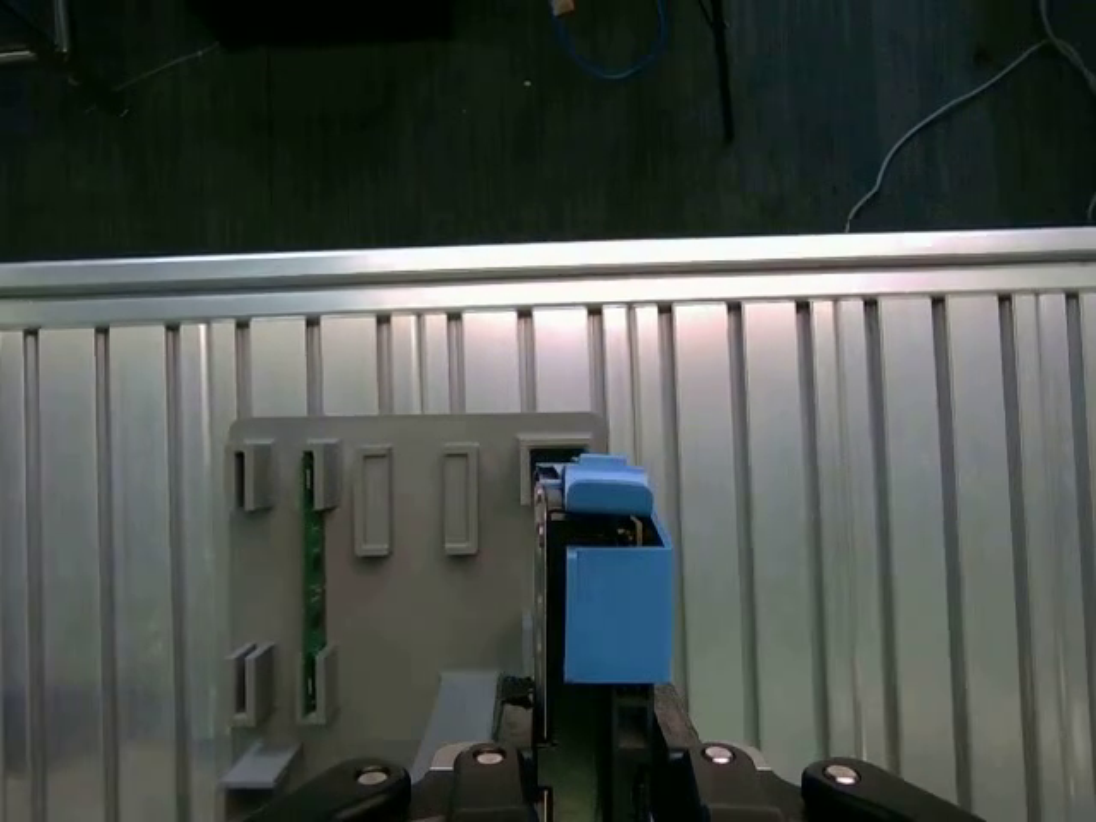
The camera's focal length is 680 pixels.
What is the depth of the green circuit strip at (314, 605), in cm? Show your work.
Actual size ~ 13.1 cm
Endpoints: (314, 458), (314, 709)
Apparent size = 709 - 458 = 251 px
Distance from the camera = focal length * actual size / apparent size = 680 * 13.1 / 251 = 35.5 cm
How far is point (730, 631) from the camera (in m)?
0.382
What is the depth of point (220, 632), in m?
0.373
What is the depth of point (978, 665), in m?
0.385
